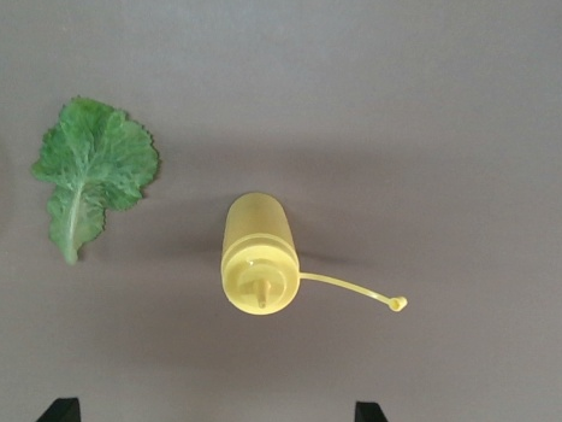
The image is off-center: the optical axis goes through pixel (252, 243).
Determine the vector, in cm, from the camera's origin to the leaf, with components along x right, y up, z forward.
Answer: (-16.0, 9.0, 48.1)
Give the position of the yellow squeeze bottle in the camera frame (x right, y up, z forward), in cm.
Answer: (0.7, -1.7, 35.9)
